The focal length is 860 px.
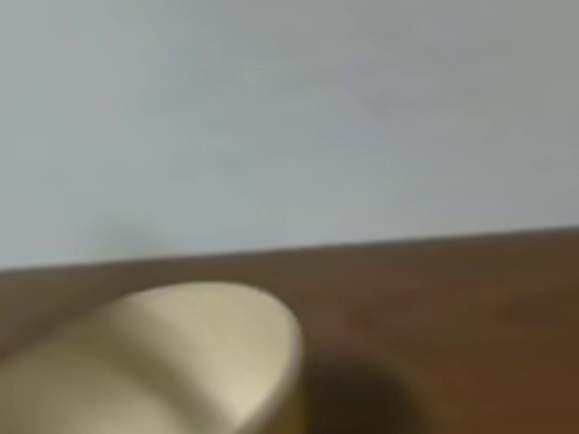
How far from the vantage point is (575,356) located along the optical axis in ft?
1.534

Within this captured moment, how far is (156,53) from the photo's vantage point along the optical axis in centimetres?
66.4

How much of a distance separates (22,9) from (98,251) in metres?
0.219

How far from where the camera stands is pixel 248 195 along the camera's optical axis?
2.285ft

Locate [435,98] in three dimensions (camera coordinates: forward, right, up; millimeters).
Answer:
(603, 104, 83)

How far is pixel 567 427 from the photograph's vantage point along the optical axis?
0.417 meters

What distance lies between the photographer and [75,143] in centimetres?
73.2

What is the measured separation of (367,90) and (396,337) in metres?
0.185

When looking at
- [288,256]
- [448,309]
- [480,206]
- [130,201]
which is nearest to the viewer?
[448,309]

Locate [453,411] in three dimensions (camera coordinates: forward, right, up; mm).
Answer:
(457, 90, -106)

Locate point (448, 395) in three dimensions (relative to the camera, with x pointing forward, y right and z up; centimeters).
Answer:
(47.0, 9.0, -10.0)

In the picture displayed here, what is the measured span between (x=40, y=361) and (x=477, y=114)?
0.335 m

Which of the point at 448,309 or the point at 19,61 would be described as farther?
the point at 19,61

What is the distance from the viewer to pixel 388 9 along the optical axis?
585 mm

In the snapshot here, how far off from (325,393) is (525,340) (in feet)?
0.403

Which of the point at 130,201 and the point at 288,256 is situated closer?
the point at 288,256

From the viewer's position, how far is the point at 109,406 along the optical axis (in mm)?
455

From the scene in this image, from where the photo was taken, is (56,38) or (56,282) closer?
(56,38)

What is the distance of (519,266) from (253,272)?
21.5cm

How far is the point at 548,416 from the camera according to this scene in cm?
42.9

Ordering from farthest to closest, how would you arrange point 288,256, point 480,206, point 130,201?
point 130,201, point 288,256, point 480,206

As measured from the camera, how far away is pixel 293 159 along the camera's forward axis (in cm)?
66.6

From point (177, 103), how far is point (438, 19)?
218 millimetres
